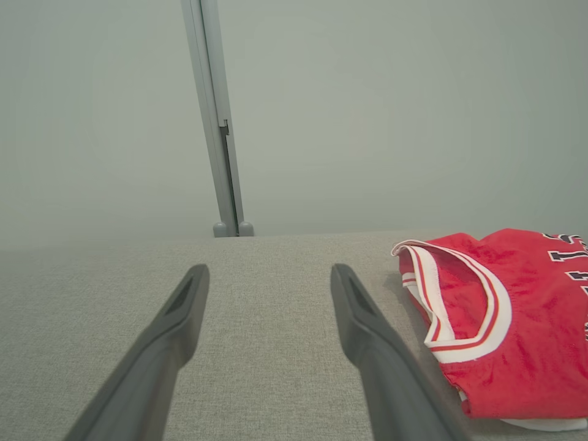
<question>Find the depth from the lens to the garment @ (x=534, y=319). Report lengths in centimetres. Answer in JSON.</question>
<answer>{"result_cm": 25.2}</answer>
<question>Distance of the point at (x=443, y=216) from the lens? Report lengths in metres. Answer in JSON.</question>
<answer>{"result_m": 0.826}</answer>
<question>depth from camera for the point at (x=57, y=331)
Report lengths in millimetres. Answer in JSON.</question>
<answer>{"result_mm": 293}</answer>
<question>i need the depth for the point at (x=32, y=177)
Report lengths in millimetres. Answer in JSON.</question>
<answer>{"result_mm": 746}</answer>
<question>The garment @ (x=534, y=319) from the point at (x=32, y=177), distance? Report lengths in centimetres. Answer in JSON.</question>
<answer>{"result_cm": 104.6}</answer>
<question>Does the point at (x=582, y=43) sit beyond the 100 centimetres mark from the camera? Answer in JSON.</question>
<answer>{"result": false}</answer>
